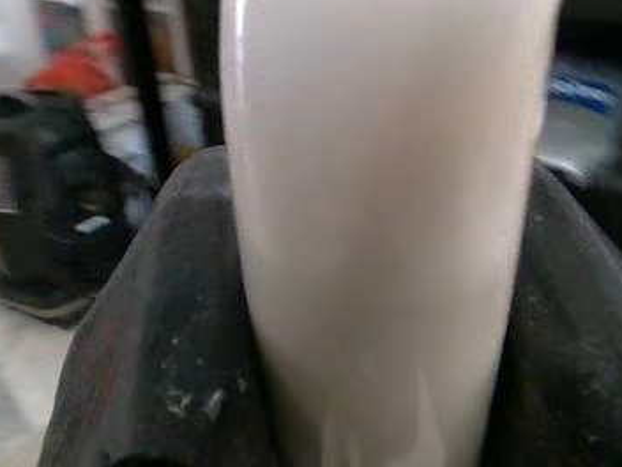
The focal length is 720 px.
Prompt: What's the z-distance of the pale dustpan handle seen at (380, 128) from the camera?
(A) 37 millimetres
(B) 12 millimetres
(C) 66 millimetres
(D) 21 millimetres
Response: (C)

Prompt: What's the z-distance of the surface at (327, 418) from the camera?
(A) 62 millimetres
(B) 112 millimetres
Response: (A)

Prompt: What's the z-distance of the surface at (402, 98) from the camera?
(A) 67 millimetres
(B) 41 millimetres
Response: (A)

Prompt: What's the z-distance of the surface at (0, 381) from the camera?
(A) 1115 millimetres
(B) 3983 millimetres
(C) 7528 millimetres
(D) 2107 millimetres
Response: (A)

Prompt: What's the z-distance of the surface at (483, 80) from the camera?
(A) 48 millimetres
(B) 68 millimetres
Response: (B)

